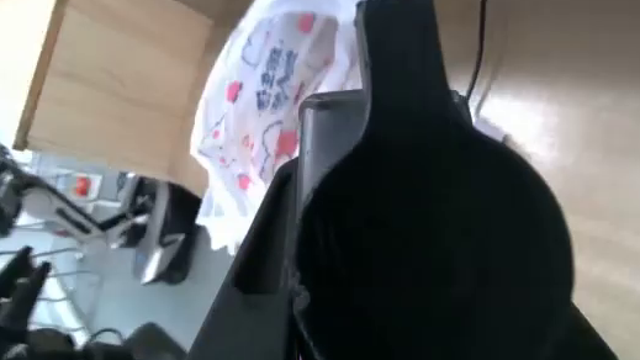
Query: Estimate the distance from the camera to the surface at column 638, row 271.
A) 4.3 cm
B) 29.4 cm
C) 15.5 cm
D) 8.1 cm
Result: B) 29.4 cm
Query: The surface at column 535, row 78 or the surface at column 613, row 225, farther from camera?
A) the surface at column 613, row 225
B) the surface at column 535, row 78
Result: B) the surface at column 535, row 78
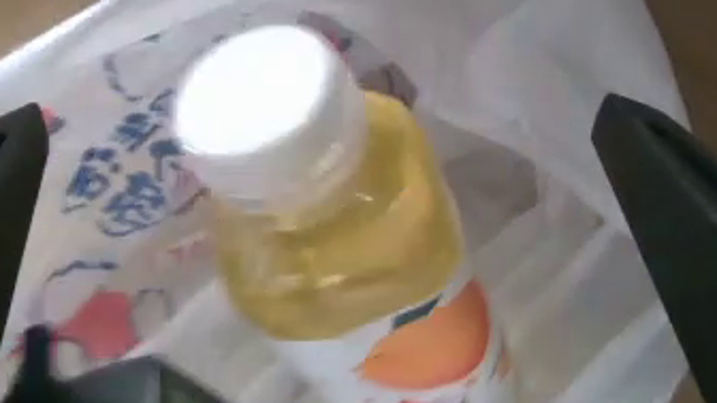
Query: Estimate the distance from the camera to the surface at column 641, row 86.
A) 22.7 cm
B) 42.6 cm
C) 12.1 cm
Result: A) 22.7 cm
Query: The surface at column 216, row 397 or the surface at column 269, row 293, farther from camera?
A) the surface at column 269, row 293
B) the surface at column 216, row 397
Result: B) the surface at column 216, row 397
